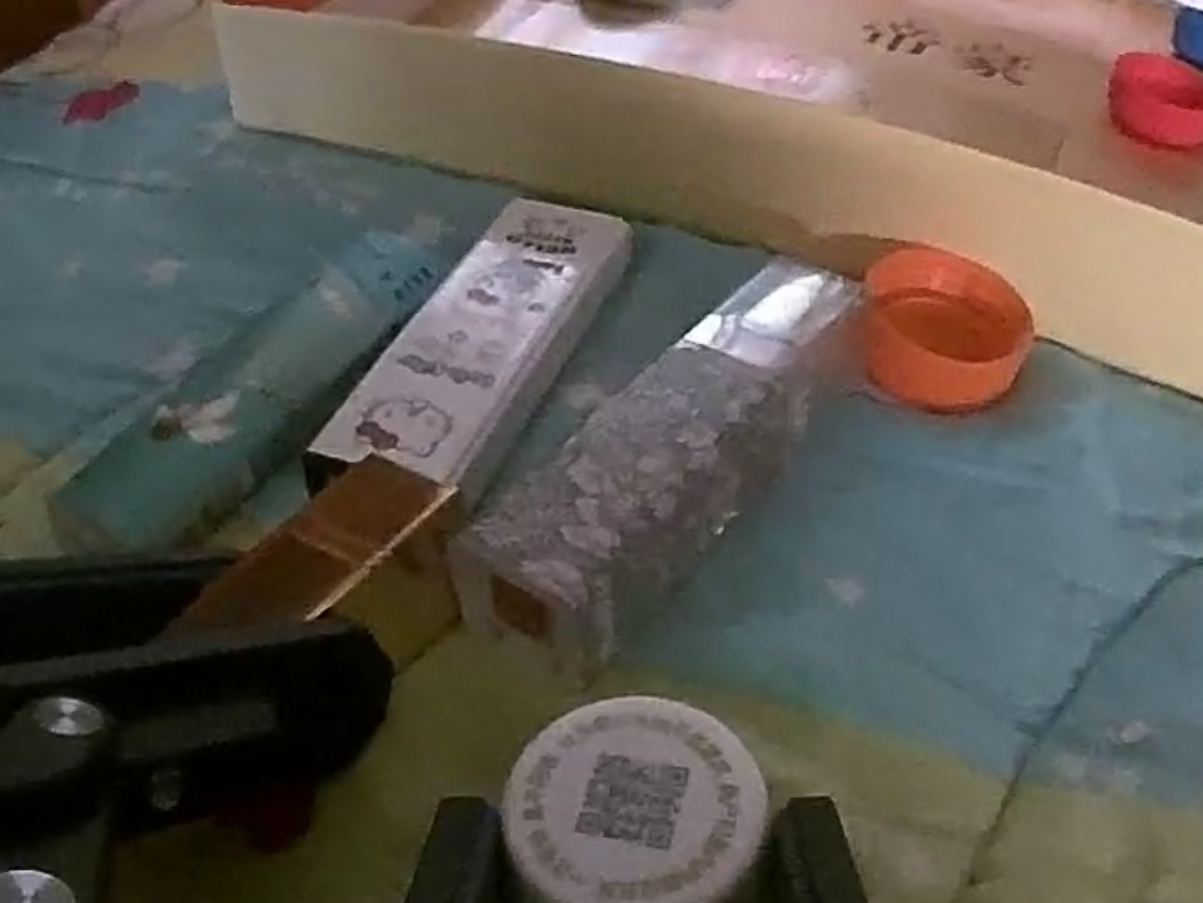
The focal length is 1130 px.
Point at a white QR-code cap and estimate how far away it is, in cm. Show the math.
Pixel: (630, 809)
Edge pixels: (507, 799), (756, 861)
Size in pixels = √((756 - 507)² + (861 - 799)²) = 257 px
Real size ≈ 2.8 cm
Distance from the camera = focal length × real size / size in pixels = 1130 × 2.8 / 257 = 12.3 cm
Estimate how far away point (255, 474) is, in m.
0.17
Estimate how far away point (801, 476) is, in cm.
17.0
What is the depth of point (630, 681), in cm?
14.4
